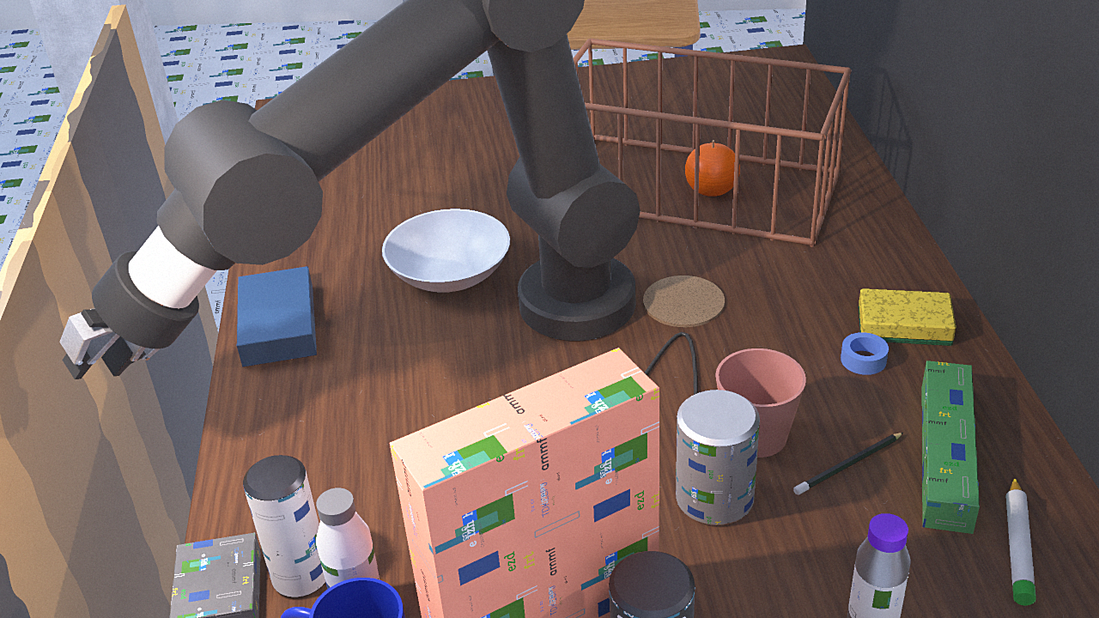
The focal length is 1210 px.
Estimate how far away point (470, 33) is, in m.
1.085
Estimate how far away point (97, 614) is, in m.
1.348
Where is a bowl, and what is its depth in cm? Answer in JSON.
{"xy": [446, 249], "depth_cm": 150.7}
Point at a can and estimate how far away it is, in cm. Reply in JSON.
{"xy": [716, 457], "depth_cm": 107.5}
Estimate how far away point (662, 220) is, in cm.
153.4
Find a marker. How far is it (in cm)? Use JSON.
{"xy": [1020, 546], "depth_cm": 107.2}
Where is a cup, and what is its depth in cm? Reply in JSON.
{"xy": [765, 386], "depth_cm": 122.5}
